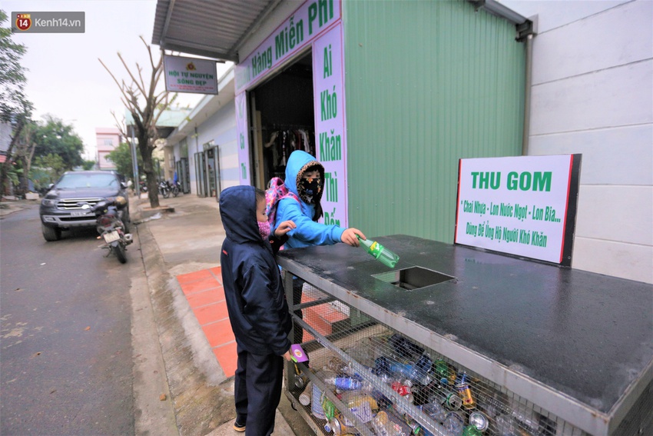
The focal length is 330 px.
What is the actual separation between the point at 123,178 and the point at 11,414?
9.15 m

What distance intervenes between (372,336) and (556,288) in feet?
2.79

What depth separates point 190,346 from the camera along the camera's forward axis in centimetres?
316

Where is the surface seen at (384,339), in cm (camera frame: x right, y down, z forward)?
(29, 60, 162)

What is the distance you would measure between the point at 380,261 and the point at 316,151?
212 cm

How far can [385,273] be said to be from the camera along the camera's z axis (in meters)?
1.65

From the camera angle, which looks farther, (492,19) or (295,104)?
(295,104)

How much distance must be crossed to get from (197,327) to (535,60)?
5.66 meters

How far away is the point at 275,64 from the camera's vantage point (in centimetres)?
437

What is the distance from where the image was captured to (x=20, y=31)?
14.3 feet

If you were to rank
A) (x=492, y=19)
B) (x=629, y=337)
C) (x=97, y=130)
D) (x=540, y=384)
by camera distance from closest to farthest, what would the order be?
(x=540, y=384)
(x=629, y=337)
(x=492, y=19)
(x=97, y=130)

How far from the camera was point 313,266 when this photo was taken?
179cm

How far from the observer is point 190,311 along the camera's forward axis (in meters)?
3.83

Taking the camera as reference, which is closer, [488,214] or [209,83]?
[488,214]

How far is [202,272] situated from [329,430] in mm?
3814

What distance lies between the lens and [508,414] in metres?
1.14

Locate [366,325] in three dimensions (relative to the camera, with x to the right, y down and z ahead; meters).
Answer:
(0.21, 0.57, 1.72)

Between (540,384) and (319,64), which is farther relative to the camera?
(319,64)

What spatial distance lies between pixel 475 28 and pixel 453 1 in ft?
1.63

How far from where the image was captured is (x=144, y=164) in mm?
12055

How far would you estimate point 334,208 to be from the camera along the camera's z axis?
3434 mm

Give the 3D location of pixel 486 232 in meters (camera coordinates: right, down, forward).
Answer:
(0.99, 0.09, 2.03)

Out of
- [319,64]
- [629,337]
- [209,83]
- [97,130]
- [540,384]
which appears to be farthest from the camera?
[97,130]
